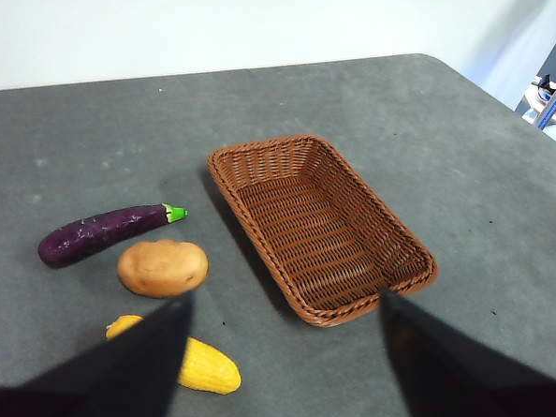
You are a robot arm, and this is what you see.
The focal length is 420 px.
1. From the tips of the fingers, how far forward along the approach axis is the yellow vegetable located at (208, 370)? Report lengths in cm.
Approximately 20.1 cm
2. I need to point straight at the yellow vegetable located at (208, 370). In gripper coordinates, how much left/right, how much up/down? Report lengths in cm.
7.2 cm left, 19.6 cm down
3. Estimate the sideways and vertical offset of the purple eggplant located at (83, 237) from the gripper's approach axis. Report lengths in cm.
22.2 cm left, 11.2 cm down
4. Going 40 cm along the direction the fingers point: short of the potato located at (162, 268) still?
No
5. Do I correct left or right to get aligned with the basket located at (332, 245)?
Right
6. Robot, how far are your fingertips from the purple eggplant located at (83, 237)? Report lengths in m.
Approximately 0.401 m
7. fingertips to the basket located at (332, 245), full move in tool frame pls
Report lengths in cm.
6.1 cm right, 16.3 cm down, 40.6 cm forward
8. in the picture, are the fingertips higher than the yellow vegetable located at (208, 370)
Yes
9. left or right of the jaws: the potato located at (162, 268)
Left
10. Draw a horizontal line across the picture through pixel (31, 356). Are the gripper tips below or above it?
Above
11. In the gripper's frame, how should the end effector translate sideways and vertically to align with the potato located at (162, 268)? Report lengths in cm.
12.8 cm left, 13.0 cm down
